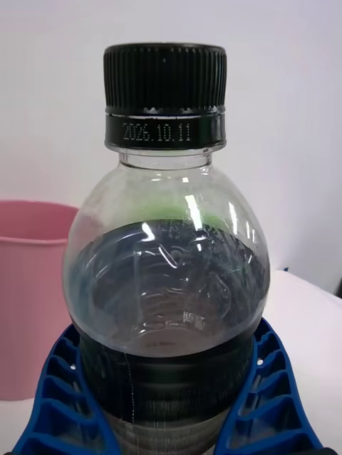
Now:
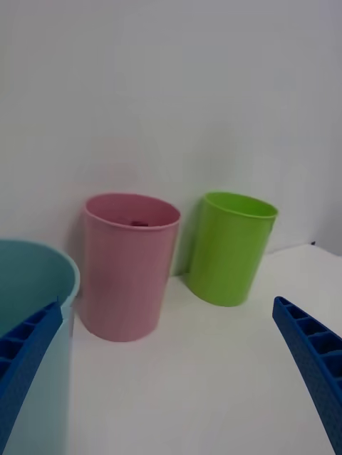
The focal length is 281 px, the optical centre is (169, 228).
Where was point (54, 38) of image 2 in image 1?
out of view
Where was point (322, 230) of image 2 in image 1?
[294, 256]
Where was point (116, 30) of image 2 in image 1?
out of view
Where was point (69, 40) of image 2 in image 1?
out of view
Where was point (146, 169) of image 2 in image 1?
[68, 173]
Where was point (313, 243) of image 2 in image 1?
[286, 269]
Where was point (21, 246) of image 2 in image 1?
out of view
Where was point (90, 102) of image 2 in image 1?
out of view
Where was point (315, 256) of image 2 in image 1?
[287, 284]
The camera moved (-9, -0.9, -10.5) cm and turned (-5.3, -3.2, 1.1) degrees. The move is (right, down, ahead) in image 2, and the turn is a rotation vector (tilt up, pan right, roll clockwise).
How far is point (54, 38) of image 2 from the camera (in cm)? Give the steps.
Same point in image 1: out of view, so can't triangulate
Depth: about 37.4 cm
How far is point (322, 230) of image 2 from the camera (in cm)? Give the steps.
Same point in image 1: (294, 256)
Lens distortion: small
Without the rotation = (294, 256) rotated by (5.3, 3.2, -1.1) degrees = (313, 228)
Disparity in x = 313 - 322 = -9 px, too small to triangulate
Depth: about 108.1 cm
